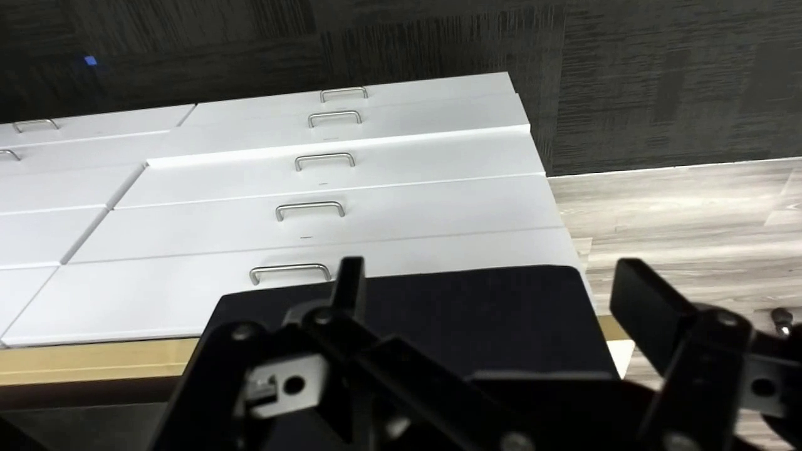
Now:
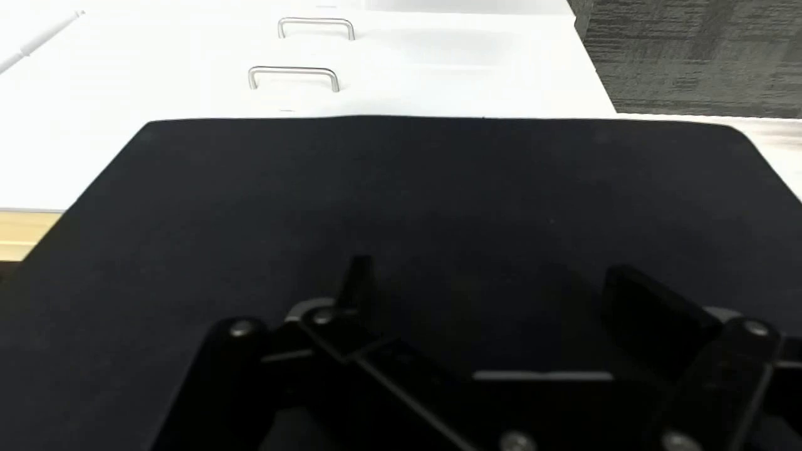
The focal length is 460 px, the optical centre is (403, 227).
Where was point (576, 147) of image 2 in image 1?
[474, 293]
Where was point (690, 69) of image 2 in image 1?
[657, 129]
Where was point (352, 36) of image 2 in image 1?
[352, 163]
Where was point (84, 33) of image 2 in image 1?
[150, 183]
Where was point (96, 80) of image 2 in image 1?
[164, 225]
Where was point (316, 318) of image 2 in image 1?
on the gripper
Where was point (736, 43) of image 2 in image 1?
[693, 104]
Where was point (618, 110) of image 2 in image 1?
[600, 170]
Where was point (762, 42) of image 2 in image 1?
[716, 101]
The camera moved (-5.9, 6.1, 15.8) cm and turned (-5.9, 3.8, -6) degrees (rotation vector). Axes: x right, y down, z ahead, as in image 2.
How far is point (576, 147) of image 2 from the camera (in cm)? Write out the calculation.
Match in image 1: (474, 293)
Lens distortion: small
Without the rotation = (474, 293) rotated by (5.9, -3.8, 6) degrees = (438, 250)
Parallax in x = 438 - 576 = -138 px
Pixels from centre = 438 - 403 = 35 px
Depth = (focal length * move right - pixels from centre * move ahead) / parallax = (460 * (-5.9) - 35 * 15.8) / (-138) = (-2714 - 553) / (-138) = -3267 / (-138) = 23.7 cm
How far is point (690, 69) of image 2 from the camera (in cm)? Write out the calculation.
Match in image 1: (657, 129)
Lens distortion: small
Without the rotation = (657, 129) rotated by (5.9, -3.8, 6) degrees = (635, 108)
Parallax in x = 635 - 690 = -55 px
Pixels from centre = 635 - 403 = 232 px
Depth = (focal length * move right - pixels from centre * move ahead) / parallax = (460 * (-5.9) - 232 * 15.8) / (-55) = (-2714 - 3665.6) / (-55) = -6379.6 / (-55) = 116.0 cm
